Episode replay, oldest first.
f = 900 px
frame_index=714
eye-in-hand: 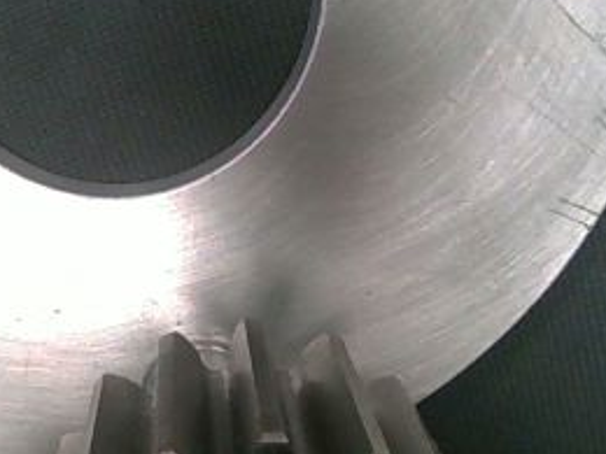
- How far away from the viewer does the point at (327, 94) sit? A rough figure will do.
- About 0.11 metres.
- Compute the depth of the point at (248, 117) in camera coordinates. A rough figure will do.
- About 0.12 metres.
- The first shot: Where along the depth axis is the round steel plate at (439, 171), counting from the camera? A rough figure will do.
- About 0.12 metres.
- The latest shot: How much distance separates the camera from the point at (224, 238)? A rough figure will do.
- About 0.12 metres.
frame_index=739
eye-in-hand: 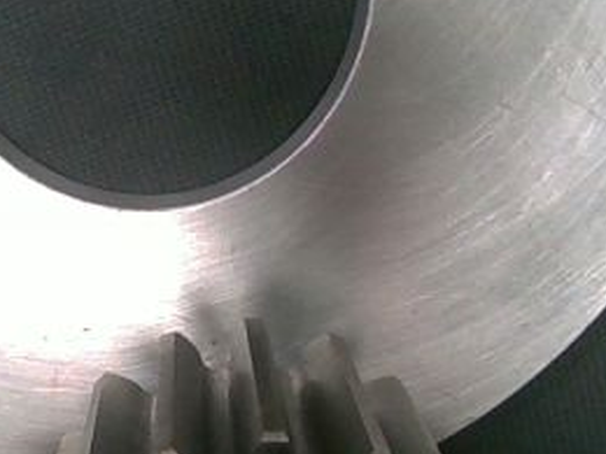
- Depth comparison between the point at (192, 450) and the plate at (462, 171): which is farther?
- The plate at (462, 171).
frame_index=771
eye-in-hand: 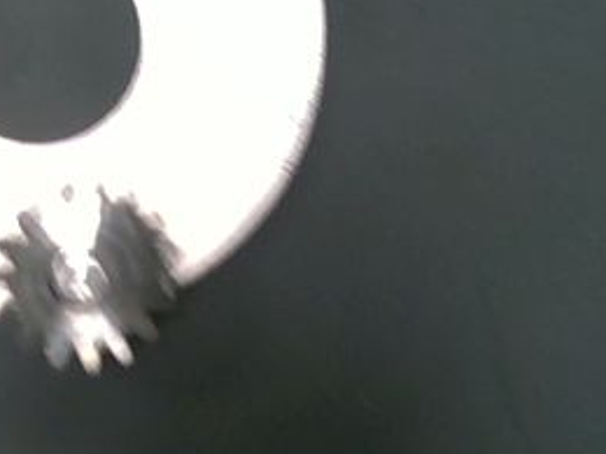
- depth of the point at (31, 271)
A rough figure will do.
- About 0.19 metres.
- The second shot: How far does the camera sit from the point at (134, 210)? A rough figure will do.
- About 0.11 metres.
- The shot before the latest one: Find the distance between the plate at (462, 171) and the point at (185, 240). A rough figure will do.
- About 0.03 metres.
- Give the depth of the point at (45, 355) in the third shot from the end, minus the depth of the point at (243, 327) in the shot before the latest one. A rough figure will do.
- 0.02 metres.
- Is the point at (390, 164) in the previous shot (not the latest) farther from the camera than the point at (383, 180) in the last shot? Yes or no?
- No.
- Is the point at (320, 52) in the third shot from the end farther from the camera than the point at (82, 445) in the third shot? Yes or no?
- No.
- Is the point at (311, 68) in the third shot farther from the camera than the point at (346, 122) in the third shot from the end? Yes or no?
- Yes.
